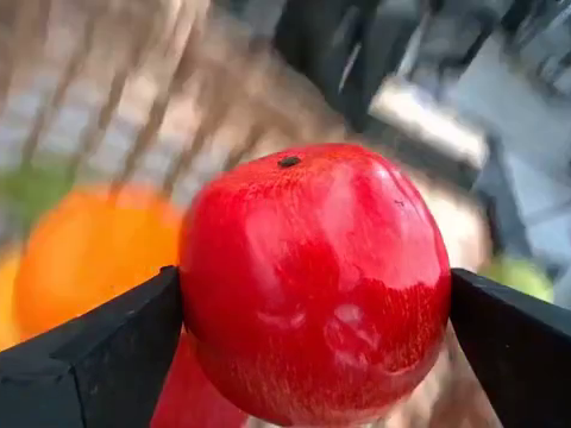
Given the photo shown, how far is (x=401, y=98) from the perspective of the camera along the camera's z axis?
1.985 feet

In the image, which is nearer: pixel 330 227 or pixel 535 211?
pixel 330 227

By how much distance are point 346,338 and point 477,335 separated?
3.5cm

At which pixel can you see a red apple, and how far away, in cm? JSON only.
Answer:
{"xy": [315, 279], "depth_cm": 8.0}

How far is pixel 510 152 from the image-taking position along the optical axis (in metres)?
2.850

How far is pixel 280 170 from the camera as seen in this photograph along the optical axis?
9.7cm

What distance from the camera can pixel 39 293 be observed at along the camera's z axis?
0.594 ft

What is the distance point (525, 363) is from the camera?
77 mm

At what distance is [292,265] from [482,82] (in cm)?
383.4

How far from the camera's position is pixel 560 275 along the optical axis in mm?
2317

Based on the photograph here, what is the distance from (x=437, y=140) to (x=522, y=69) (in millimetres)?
4396

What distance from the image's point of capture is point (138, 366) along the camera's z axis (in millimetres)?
79

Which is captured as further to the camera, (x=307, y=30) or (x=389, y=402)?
(x=307, y=30)

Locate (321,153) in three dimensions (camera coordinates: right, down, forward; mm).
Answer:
(10, -16, 101)

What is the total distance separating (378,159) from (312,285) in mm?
38

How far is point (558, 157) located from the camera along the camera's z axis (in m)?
3.264

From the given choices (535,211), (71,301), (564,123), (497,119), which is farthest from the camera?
(564,123)

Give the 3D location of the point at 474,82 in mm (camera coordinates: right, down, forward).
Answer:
(1589, -1107, 3223)
